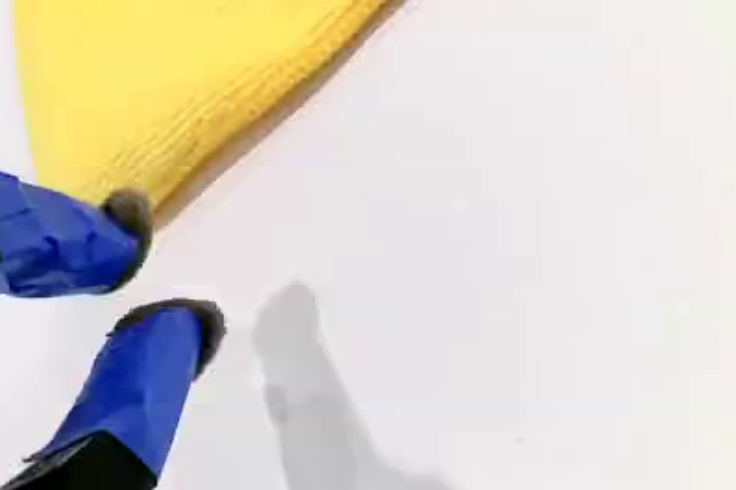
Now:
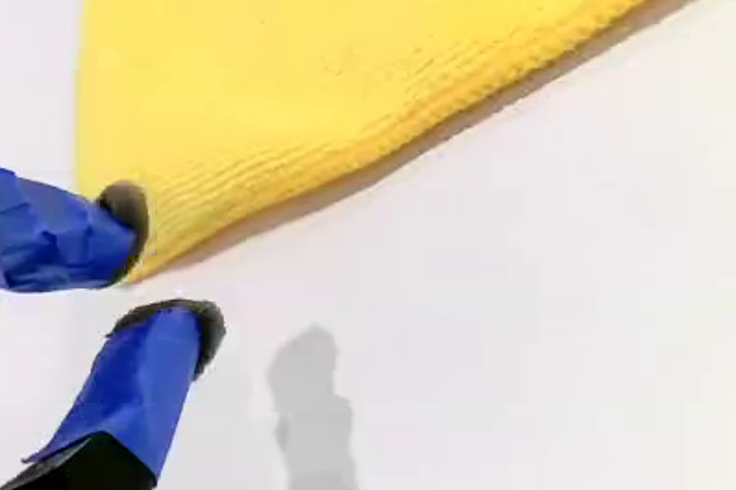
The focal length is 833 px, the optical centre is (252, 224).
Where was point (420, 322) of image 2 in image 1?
[396, 211]
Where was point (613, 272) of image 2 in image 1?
[580, 109]
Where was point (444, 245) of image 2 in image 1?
[408, 127]
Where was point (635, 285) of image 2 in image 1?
[604, 117]
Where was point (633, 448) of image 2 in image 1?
[629, 283]
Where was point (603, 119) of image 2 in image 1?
out of view
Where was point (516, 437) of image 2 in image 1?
[510, 302]
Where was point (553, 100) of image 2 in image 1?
out of view
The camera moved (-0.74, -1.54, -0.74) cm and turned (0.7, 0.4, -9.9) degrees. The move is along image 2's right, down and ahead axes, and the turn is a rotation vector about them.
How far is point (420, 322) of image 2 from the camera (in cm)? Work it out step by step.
Match in image 1: (396, 211)
Lens distortion: small
Corrected for the turn = (396, 211) rotated by (-0.7, -0.4, 9.9) degrees = (389, 246)
Parallax in y = 246 - 322 = -76 px
Pixels from centre = 246 - 224 = 22 px
Depth = (focal length · move down - pixels from centre · move ahead) / parallax = (833 · (-1.54) - 22 · (-0.74)) / (-76) = (-1282.82 - (-16.28)) / (-76) = -1266.54 / (-76) = 16.7 cm
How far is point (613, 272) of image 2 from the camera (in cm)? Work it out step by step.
Match in image 1: (580, 109)
Lens distortion: small
Corrected for the turn = (580, 109) rotated by (-0.7, -0.4, 9.9) degrees = (587, 177)
Parallax in y = 177 - 272 = -95 px
Pixels from centre = 177 - 224 = -47 px
Depth = (focal length · move down - pixels from centre · move ahead) / parallax = (833 · (-1.54) - (-47) · (-0.74)) / (-95) = (-1282.82 - 34.78) / (-95) = -1317.6 / (-95) = 13.9 cm
